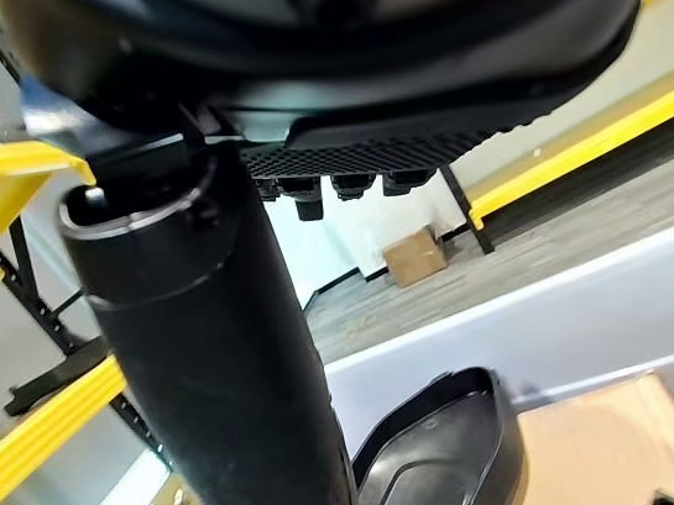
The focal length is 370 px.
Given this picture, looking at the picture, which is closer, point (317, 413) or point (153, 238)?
point (153, 238)

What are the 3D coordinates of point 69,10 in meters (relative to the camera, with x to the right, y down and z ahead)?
(-0.030, -0.027, 0.042)

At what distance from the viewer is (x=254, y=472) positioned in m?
0.069

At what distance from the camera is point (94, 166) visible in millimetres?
53

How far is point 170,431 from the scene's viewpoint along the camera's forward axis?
0.065 metres

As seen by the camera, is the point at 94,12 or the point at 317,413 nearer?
the point at 94,12

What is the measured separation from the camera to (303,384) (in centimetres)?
6.9

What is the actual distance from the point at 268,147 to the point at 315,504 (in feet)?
0.245

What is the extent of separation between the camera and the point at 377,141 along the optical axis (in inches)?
2.63

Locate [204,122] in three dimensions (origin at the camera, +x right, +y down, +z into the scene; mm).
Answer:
(-19, -19, 55)

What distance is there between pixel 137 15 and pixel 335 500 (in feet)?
0.307

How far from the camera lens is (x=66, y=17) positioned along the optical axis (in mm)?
42

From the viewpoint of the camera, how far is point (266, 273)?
0.062 meters

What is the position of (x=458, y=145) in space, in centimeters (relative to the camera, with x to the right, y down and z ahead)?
(2.2, -2.0, 7.2)

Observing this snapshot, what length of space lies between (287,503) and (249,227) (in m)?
0.059

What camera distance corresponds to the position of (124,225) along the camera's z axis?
51 millimetres

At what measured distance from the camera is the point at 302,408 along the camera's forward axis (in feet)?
0.226

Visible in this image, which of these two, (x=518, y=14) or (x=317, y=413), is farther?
(x=317, y=413)

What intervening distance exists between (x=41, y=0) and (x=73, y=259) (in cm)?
3.2

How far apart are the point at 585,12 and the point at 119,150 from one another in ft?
0.202

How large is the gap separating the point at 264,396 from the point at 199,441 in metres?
0.015
